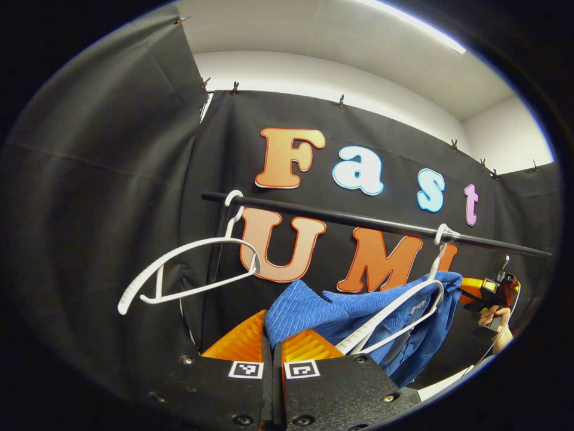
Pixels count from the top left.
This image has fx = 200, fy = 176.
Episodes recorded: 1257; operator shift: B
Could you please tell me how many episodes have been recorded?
1257 episodes
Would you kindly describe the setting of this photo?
It is an indoor space enclosed by black curtains, with a pale wall and ceiling above.
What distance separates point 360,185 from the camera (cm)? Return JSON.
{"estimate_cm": 71}
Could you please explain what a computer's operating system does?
It manages the computer's hardware and lets other programs run on it.
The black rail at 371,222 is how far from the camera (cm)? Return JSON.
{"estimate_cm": 24}
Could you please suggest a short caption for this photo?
Gripper handling clothes on a rail
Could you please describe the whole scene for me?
A fisheye view shows a gripper with orange fingers and small printed markers, close to a blue garment. White hangers hang from a black rail, one empty and one by the garment. Large colourful letters decorate the black curtain behind, and another orange-tipped device is held by a hand on the right.
